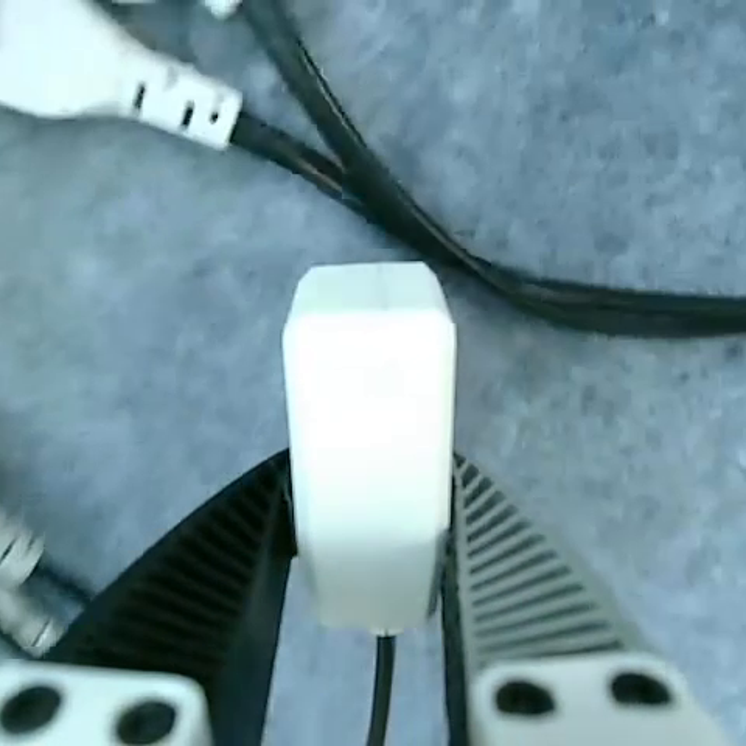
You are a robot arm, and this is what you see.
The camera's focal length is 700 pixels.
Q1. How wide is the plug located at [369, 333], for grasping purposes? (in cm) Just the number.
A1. 2.3

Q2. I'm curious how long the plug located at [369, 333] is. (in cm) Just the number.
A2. 6.0

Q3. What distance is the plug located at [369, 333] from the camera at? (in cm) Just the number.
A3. 9.3

